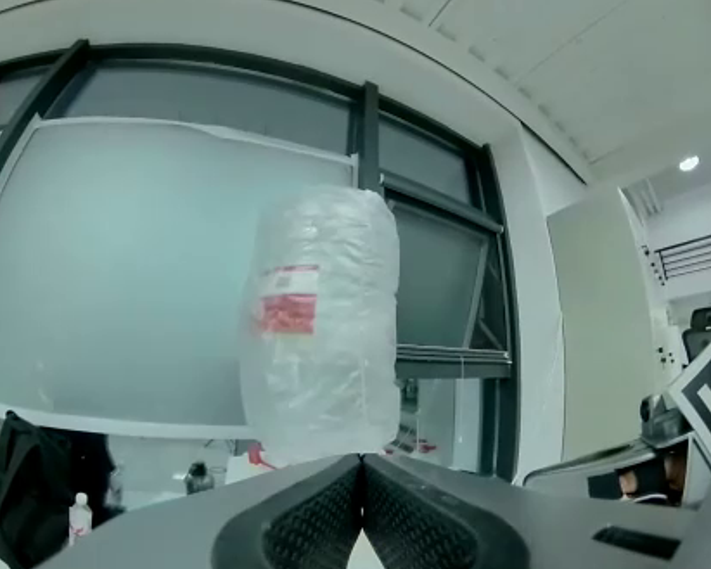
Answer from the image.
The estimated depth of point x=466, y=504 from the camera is 5 cm.
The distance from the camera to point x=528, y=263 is 146 cm.
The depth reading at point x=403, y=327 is 134 cm.
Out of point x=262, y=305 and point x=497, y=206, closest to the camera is point x=262, y=305.
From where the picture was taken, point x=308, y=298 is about 38 cm away.
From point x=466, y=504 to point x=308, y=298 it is 34 cm.
